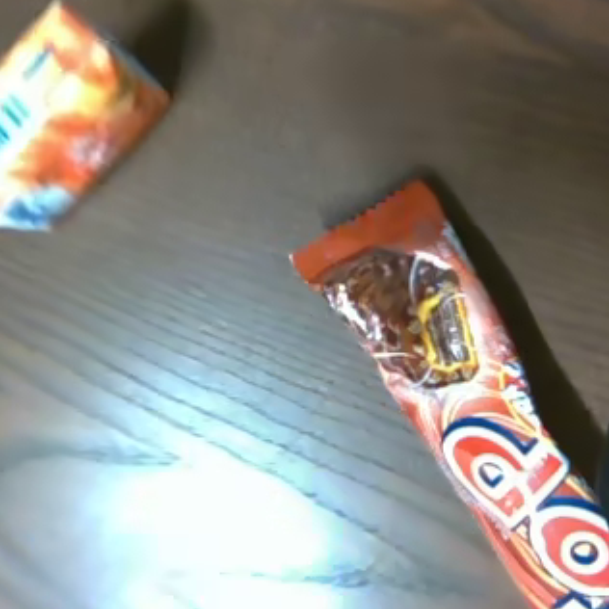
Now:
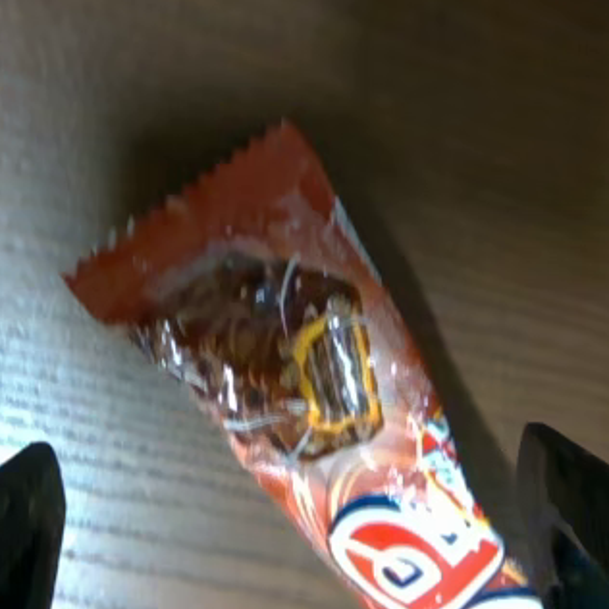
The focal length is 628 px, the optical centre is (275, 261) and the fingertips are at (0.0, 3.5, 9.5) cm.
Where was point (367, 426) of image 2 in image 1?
[468, 370]
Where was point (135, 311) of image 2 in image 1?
[325, 278]
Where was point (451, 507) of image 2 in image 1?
[526, 428]
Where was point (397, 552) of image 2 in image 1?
[488, 458]
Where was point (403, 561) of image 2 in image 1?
[493, 466]
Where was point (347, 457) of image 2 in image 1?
[455, 390]
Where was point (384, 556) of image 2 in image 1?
[479, 460]
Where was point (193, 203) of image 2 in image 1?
[361, 224]
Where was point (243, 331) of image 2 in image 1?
[386, 295]
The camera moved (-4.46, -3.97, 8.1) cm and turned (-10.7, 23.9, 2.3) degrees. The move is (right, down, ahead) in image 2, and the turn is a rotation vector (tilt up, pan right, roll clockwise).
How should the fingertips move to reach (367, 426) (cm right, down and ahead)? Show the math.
Same point in image 1: (468, 370)
Lens distortion: small
With the camera's turn undone = (468, 370) rotated by (10.7, -23.9, -2.3) degrees = (200, 246)
Parallax in y = 246 - 426 = -180 px
Pixels from centre = 246 - 261 = -15 px
Depth = (focal length × move down - pixels from centre × move ahead) / parallax = (628 × (-3.97) - (-15) × 8.1) / (-180) = (-2493.16 - (-121.5)) / (-180) = -2371.66 / (-180) = 13.2 cm
Right of the camera = (x - centre x) × depth / focal length = (367 - 275) × 13.2 / 628 = 1.9 cm
Down from the camera = (y - centre y) × depth / focal length = (426 - 261) × 13.2 / 628 = 3.5 cm
From the fingertips = (right, down, depth) - fingertips = (1.9, 3.5, 13.2) - (0.0, 3.5, 9.5) = (1.9, 0.0, 3.7) cm
Between the fingers? no
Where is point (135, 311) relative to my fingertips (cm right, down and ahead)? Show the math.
Same point in image 1: (325, 278)
Lens distortion: small
With the camera's turn undone = (325, 278) rotated by (10.7, -23.9, -2.3) degrees = (51, 159)
Parallax in y = 159 - 311 = -152 px
Pixels from centre = 159 - 261 = -102 px
Depth = (focal length × move down - pixels from centre × move ahead) / parallax = (628 × (-3.97) - (-102) × 8.1) / (-152) = (-2493.16 - (-826.2)) / (-152) = -1666.96 / (-152) = 11.0 cm
Right of the camera = (x - centre x) × depth / focal length = (135 - 275) × 11.0 / 628 = -2.5 cm
Down from the camera = (y - centre y) × depth / focal length = (311 - 261) × 11.0 / 628 = 0.9 cm
From the fingertips = (right, down, depth) - fingertips = (-2.5, 0.9, 11.0) - (0.0, 3.5, 9.5) = (-2.5, -2.6, 1.5) cm
Between the fingers? no
